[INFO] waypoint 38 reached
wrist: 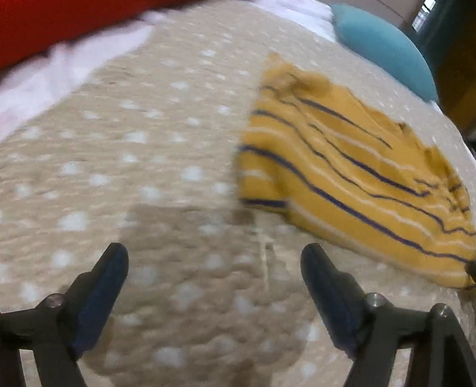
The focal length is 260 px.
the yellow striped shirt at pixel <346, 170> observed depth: 25 centimetres
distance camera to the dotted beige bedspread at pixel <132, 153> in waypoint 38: 20 centimetres
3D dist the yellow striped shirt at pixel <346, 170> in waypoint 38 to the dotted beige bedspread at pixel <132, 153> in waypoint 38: 20 centimetres
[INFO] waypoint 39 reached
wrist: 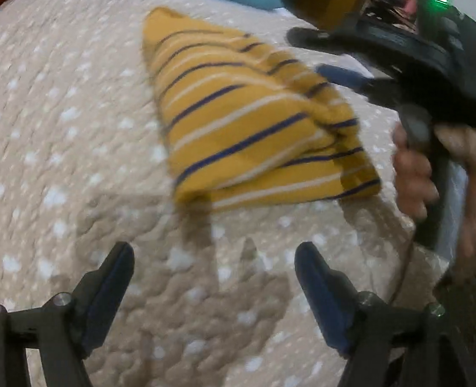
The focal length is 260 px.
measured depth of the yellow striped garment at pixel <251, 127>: 19 centimetres
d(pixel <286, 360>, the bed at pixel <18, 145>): 27 centimetres
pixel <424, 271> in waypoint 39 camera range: 26 centimetres
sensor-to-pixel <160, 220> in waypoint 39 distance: 18 centimetres
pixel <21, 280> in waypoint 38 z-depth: 11 centimetres
